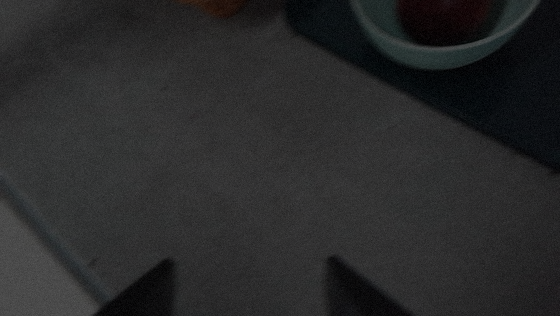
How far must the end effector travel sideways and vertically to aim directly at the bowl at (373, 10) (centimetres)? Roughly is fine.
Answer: Centering the claw on the bowl at (373, 10) means moving it 9 centimeters right and 5 centimeters up.
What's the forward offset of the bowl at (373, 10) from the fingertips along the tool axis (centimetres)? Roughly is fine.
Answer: Counting only the direction the gripper points, the bowl at (373, 10) is ahead of the jaw tips by 26 centimeters.
